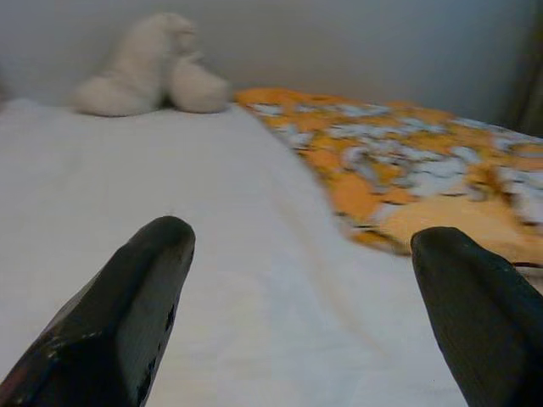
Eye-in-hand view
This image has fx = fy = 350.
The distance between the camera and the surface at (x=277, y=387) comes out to 0.296 m.
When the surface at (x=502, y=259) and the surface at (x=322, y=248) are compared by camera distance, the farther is the surface at (x=322, y=248).
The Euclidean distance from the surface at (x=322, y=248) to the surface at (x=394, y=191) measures 0.225 m.
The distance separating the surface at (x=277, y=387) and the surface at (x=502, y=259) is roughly 0.265 m.
